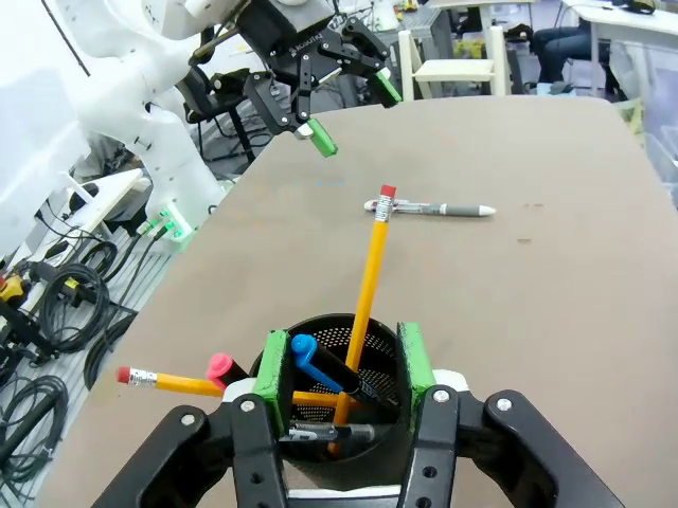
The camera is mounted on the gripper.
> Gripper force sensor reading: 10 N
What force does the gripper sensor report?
10 N
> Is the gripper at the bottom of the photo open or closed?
It is open, with its fingers apart on either side of the black cup.
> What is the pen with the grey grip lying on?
The tan table
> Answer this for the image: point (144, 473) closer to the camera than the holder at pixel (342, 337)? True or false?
True
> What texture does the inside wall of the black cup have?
It is a mesh with many small holes.
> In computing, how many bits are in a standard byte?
Eight bits
